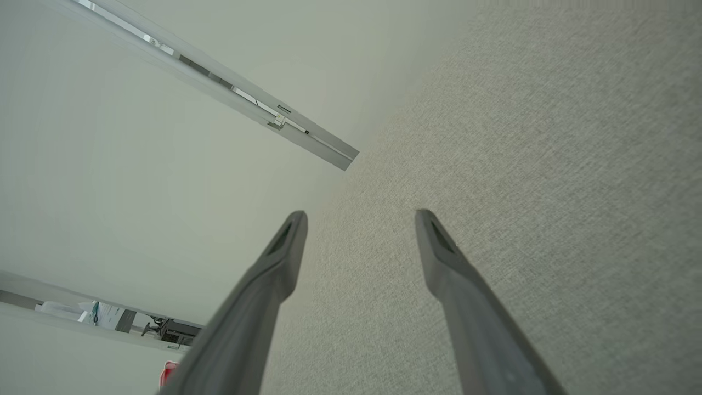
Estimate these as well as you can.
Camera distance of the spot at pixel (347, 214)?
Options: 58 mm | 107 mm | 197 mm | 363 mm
363 mm
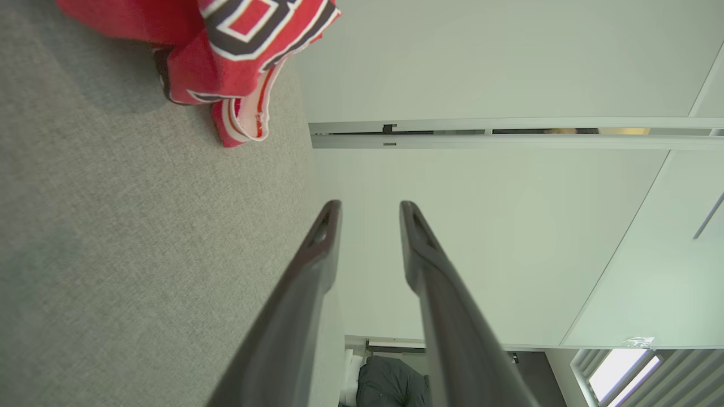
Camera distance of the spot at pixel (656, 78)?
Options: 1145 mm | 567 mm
567 mm
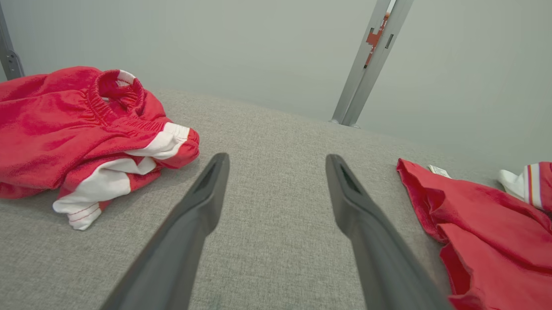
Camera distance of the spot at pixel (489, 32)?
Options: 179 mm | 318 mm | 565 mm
565 mm
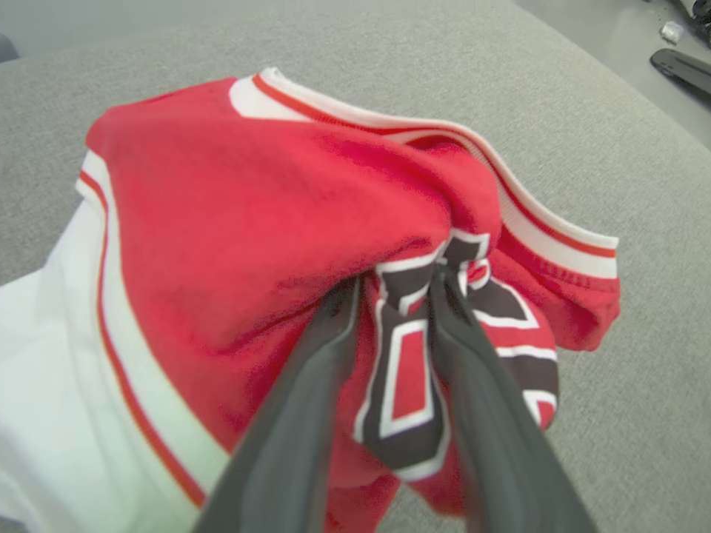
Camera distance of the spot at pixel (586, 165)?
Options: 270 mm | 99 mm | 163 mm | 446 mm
270 mm
